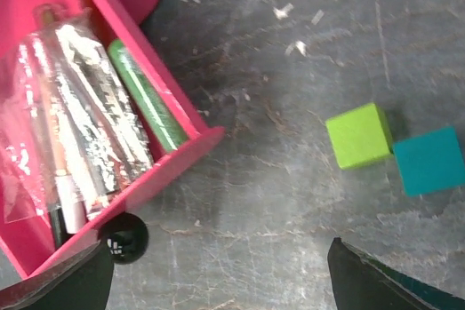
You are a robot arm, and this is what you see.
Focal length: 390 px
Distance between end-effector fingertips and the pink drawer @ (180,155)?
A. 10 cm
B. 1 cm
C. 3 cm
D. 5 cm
D
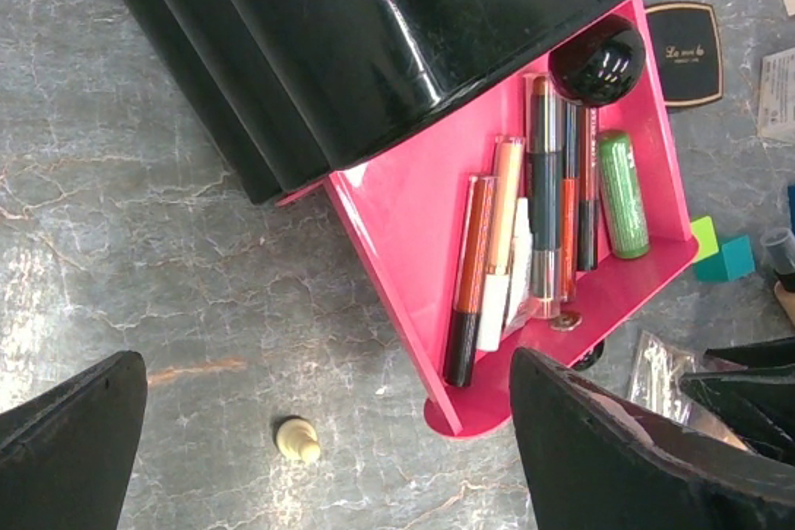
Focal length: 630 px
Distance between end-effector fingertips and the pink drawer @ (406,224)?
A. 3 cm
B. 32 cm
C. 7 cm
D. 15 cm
D
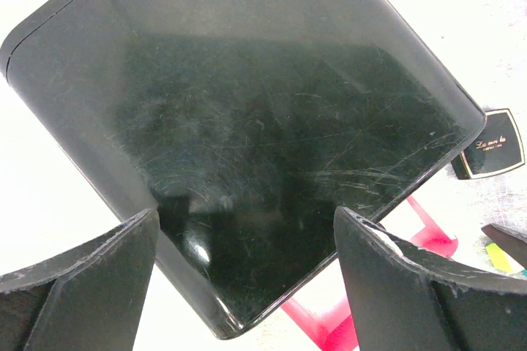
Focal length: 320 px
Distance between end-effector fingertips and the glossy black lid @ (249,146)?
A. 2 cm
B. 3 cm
B
